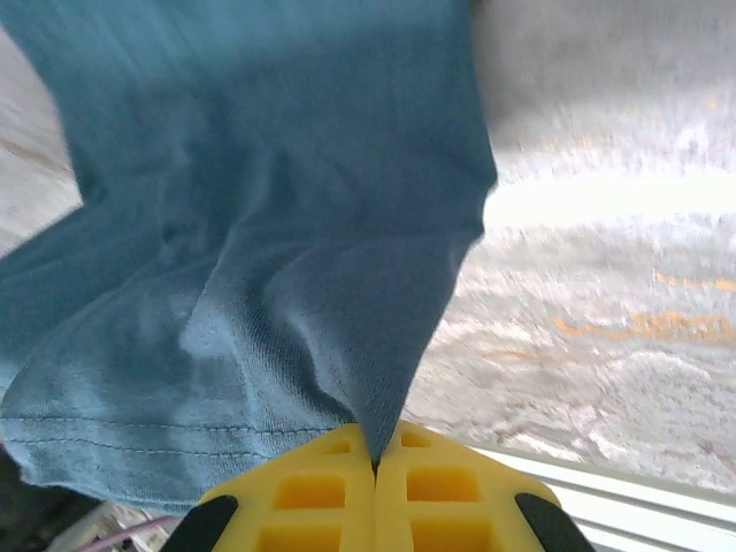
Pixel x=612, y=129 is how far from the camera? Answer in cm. 12.4 centimeters
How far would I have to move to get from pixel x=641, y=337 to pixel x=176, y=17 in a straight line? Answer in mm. 207 millimeters
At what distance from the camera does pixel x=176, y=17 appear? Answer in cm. 16.9 centimeters
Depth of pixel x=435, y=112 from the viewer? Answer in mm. 139 millimeters
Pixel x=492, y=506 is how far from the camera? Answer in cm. 6.0 centimeters
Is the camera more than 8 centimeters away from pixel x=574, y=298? yes
